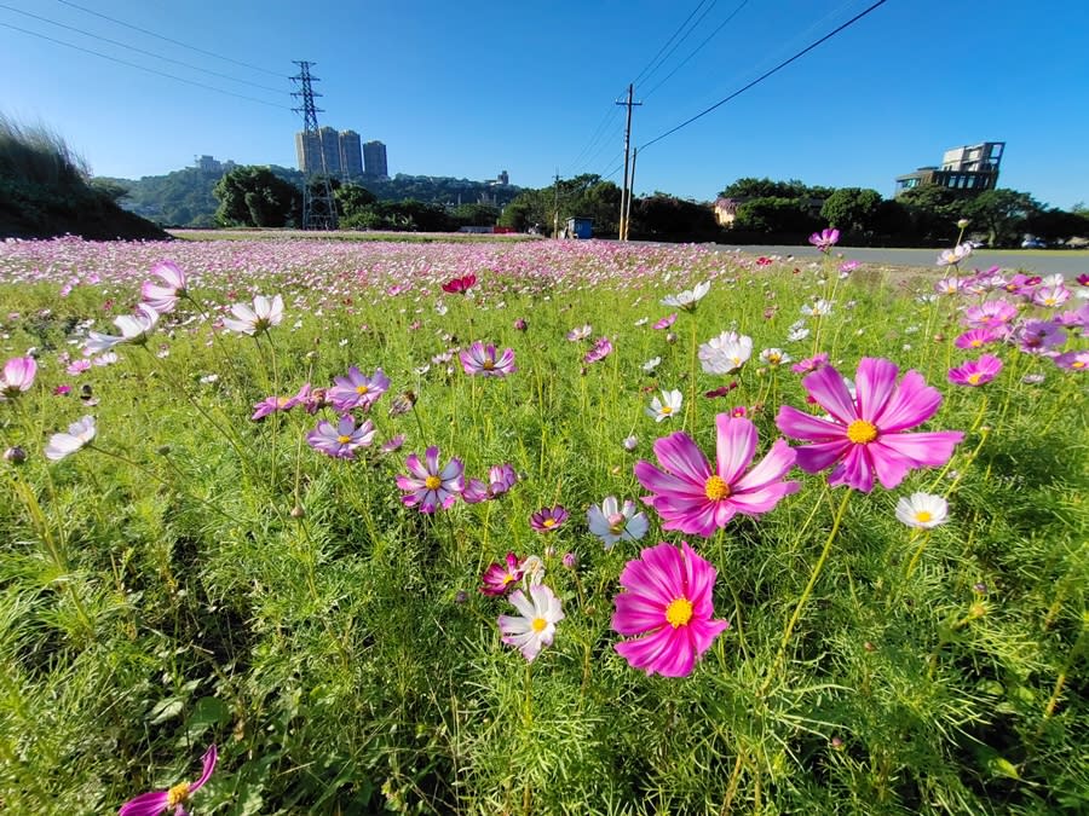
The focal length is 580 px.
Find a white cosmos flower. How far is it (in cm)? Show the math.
Location: (531, 620)
Opposite edges: (522, 655), (546, 586)
Size in the image = √((546 - 522)² + (655 - 586)²) = 73 px
Physical size ≈ 6.5 cm
Distance = focal length · physical size / size in the image = 580 · 6.5 / 73 = 51.6 cm
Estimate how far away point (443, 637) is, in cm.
53.9
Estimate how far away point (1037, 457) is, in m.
0.552
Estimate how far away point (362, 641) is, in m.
0.538
